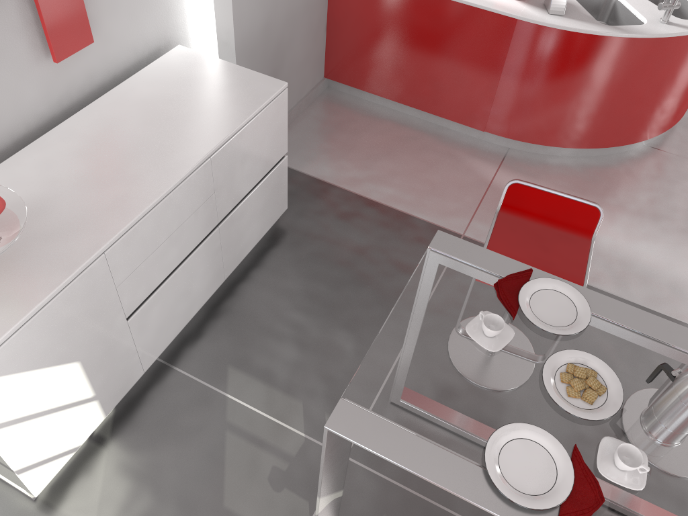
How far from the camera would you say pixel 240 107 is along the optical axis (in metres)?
2.57

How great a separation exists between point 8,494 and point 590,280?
289 centimetres

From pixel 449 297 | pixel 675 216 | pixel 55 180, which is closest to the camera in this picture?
pixel 449 297

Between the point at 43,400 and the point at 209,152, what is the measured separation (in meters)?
1.07

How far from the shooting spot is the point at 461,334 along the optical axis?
1690 mm

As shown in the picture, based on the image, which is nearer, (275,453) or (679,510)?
(679,510)

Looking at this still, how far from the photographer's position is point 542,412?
154 centimetres

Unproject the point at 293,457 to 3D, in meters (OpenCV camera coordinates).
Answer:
(-0.21, 0.82, 2.45)

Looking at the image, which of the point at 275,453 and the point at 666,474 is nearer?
the point at 666,474

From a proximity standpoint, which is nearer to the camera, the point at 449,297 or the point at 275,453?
the point at 449,297

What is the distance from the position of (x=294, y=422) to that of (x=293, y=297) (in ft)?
2.23

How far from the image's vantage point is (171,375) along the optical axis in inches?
105

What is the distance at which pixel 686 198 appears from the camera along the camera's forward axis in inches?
148

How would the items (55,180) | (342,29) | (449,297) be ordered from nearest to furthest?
(449,297)
(55,180)
(342,29)

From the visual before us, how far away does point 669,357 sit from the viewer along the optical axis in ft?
5.54

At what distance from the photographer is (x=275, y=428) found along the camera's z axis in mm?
2525

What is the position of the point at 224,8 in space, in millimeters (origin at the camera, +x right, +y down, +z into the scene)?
(-590, -1234, 2946)

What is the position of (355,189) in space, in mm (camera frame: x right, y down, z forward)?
(71, -415, 3592)

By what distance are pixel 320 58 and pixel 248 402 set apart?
248 centimetres

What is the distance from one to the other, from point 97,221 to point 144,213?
0.51 ft

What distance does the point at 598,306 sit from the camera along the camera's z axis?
1.80 metres

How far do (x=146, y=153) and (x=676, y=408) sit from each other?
1953mm

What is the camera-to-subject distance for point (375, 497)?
2360mm
